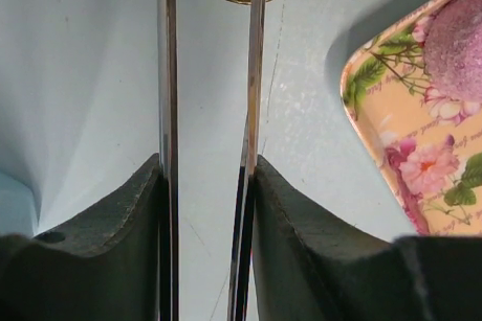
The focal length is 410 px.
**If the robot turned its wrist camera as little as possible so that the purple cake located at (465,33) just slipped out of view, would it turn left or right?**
left

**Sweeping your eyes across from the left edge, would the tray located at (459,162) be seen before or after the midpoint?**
after

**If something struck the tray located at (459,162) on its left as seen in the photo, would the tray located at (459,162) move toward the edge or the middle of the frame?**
the edge

